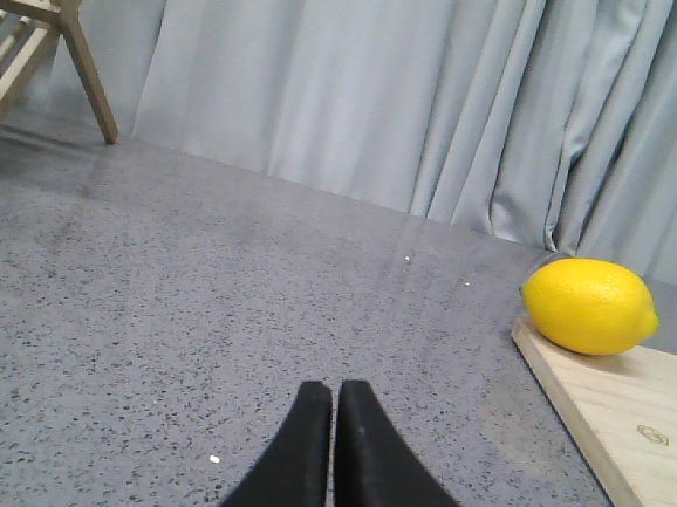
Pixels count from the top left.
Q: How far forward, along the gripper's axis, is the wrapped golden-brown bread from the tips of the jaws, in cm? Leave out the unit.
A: No wrapped golden-brown bread visible
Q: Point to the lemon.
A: (590, 305)
